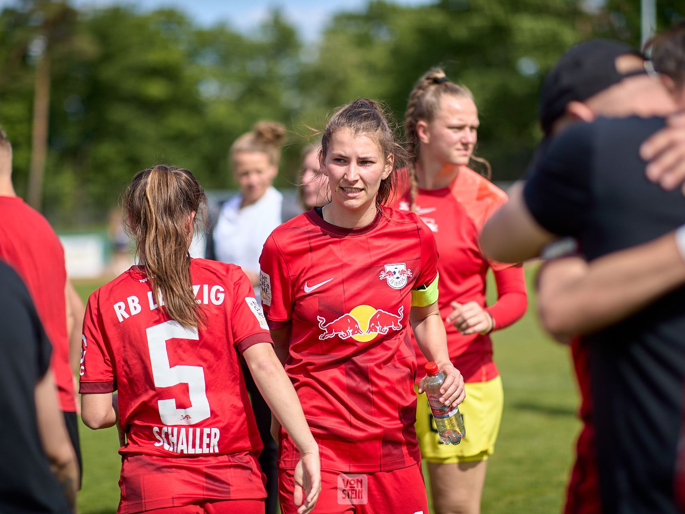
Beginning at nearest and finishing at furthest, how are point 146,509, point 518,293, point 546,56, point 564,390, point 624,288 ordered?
point 624,288
point 146,509
point 518,293
point 564,390
point 546,56

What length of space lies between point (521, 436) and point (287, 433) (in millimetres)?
4945

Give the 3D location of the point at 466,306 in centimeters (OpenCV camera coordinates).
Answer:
(61, 25, 346)

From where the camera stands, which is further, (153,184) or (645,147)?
(153,184)

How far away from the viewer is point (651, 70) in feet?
6.41

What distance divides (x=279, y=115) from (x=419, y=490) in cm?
6047

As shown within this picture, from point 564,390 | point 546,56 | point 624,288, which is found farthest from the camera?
point 546,56

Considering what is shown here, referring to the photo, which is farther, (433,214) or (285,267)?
(433,214)

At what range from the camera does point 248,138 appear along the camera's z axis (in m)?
5.59

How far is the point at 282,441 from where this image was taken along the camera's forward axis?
9.93ft

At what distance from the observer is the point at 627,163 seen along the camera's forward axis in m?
1.52

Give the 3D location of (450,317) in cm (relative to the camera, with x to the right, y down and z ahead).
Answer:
(53, 30, 347)

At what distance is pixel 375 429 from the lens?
2.95 meters

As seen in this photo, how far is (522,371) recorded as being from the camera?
1031 centimetres

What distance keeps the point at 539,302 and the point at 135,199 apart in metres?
1.77

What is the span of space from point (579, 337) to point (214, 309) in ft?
4.63

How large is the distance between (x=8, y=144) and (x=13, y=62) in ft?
145

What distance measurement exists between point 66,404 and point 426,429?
1829 millimetres

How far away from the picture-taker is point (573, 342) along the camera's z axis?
2.02 metres

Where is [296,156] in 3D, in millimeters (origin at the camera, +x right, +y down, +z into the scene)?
(-3353, -7403, 51802)

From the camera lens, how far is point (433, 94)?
3.98m

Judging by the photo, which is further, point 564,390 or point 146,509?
point 564,390

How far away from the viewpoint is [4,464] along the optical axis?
1.78 metres
